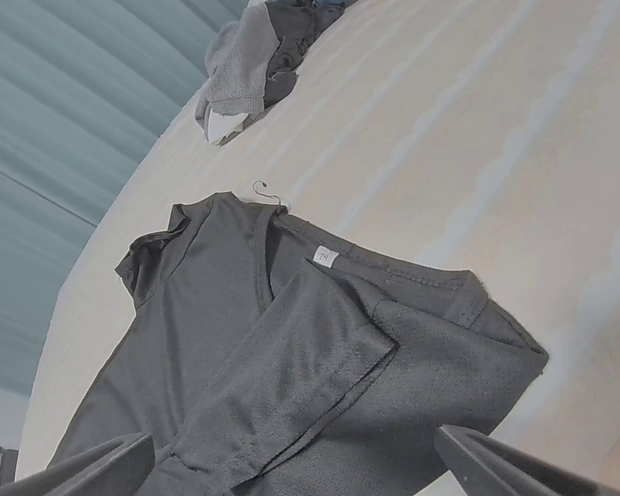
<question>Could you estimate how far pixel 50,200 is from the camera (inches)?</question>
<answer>Around 53.3 in</answer>
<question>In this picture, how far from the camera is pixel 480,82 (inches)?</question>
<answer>Around 7.8 in</answer>
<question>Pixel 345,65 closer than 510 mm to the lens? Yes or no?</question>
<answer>Yes</answer>
